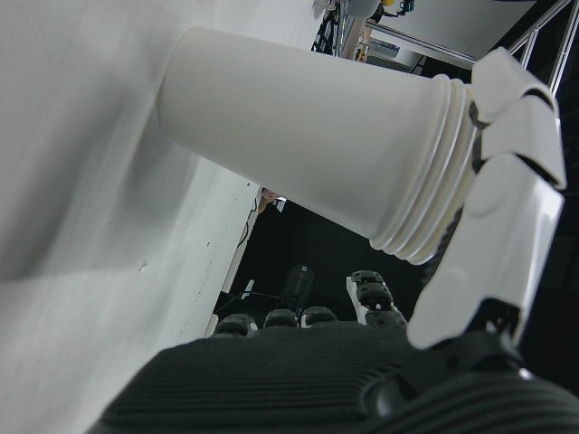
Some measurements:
### Tell me the distance between the camera and the point at (30, 406). Use cm.
15.6

### Could you estimate how far the point at (117, 51) is from the camera? Use cm.
13.0

### What's the distance from my viewpoint to the point at (48, 282)? Use cm.
13.9

### Find the distance between the point at (384, 169) and the camera. Use cm.
14.0

### Along the viewing direction, how far away is the point at (108, 230)? Use cm.
16.7

### distance from camera to the point at (166, 231)? Use cm.
23.7

### Depth estimate for the point at (488, 207), please. Use cm.
8.3

